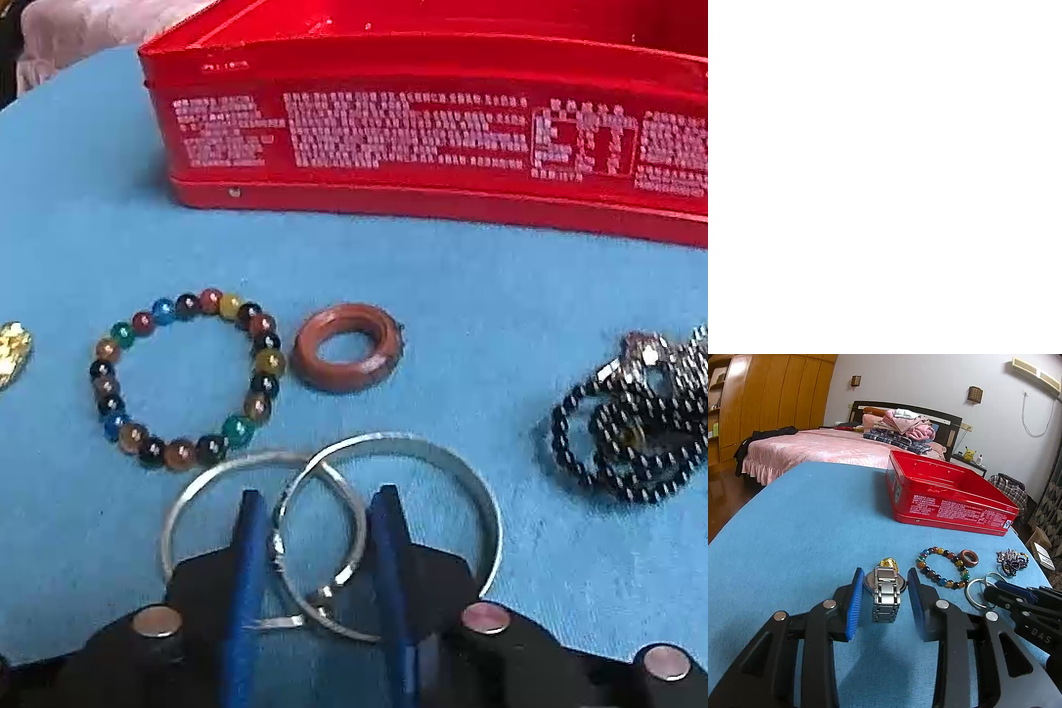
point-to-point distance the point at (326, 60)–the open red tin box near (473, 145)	0.053 metres
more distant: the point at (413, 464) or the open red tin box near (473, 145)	The open red tin box near (473, 145)
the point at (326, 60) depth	0.170 metres
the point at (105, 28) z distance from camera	0.883 metres
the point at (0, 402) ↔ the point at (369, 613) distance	0.128 metres
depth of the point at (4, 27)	1.386 metres
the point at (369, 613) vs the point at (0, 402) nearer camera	The point at (369, 613)
